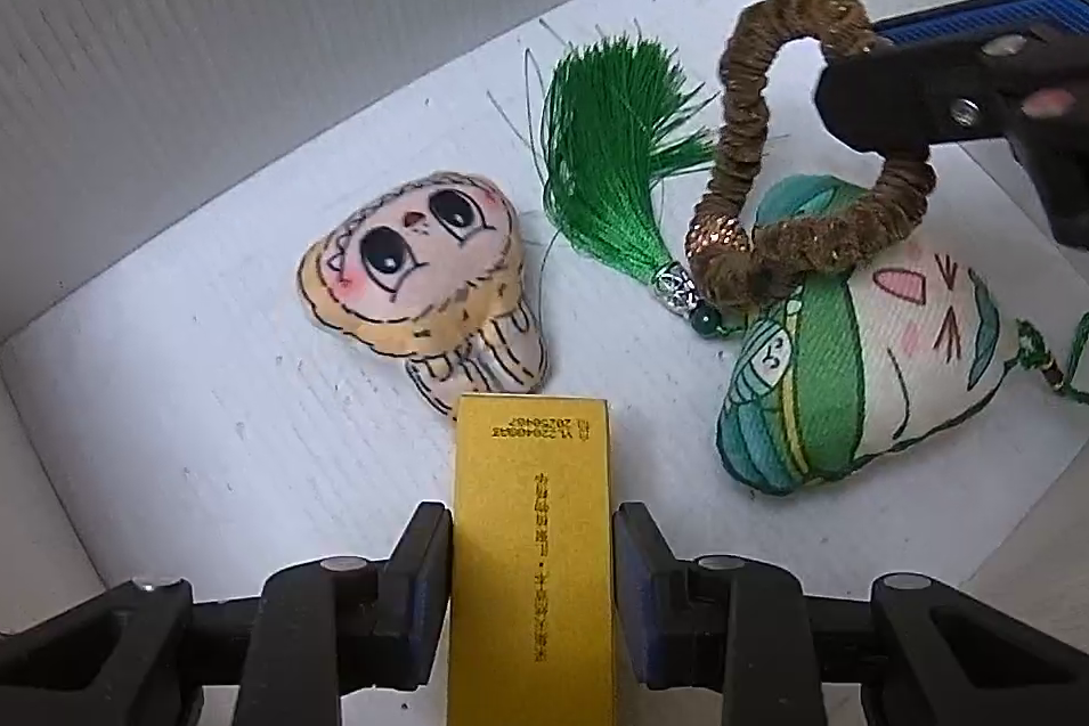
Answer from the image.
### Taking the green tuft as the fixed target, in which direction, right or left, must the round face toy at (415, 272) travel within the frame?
Right

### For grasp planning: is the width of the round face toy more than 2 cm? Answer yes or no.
Yes

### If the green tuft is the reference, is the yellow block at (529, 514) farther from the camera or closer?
Closer

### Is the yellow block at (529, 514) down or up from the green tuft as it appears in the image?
Down

